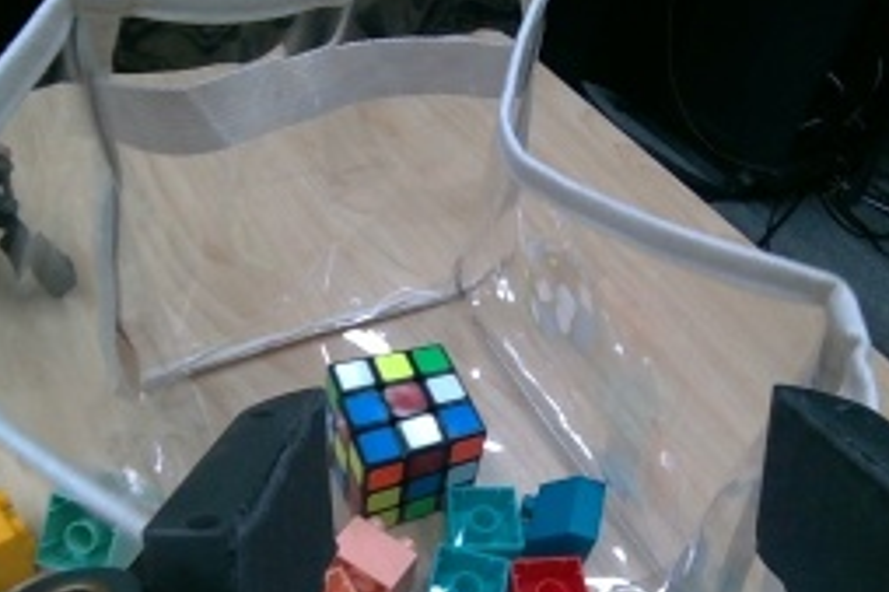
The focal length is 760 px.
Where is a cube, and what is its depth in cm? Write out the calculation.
Pixel: (407, 429)
Opposite edges: (392, 355), (422, 517)
Size in the image = sqrt((422 - 392)^2 + (517 - 355)^2) = 165 px
Real size: about 7.5 cm
Distance = focal length * real size / size in the image = 760 * 7.5 / 165 = 34.5 cm
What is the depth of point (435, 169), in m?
0.535
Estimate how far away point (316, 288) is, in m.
0.444
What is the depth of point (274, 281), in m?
0.444
